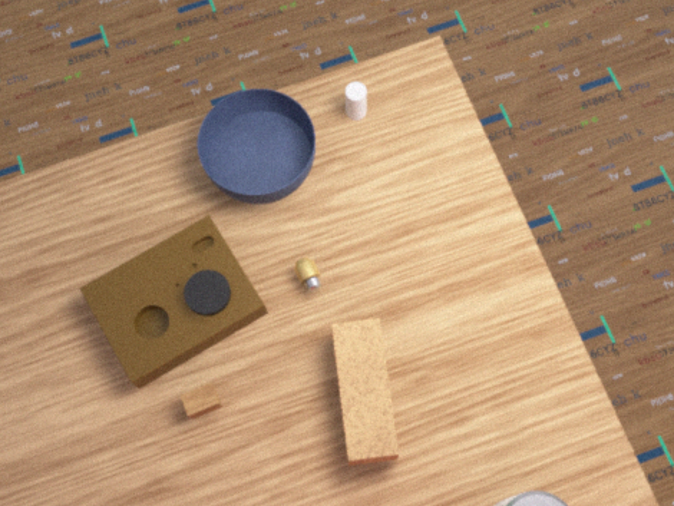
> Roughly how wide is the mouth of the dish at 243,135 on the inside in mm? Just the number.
136
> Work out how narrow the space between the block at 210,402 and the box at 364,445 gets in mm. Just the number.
132
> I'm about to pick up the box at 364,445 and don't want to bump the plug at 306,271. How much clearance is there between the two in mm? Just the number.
53
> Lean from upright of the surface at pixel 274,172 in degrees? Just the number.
90
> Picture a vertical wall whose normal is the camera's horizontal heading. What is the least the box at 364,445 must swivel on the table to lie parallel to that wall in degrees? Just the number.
83
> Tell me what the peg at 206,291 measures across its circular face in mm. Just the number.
51
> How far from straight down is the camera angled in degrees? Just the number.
21
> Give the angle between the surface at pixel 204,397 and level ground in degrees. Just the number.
1
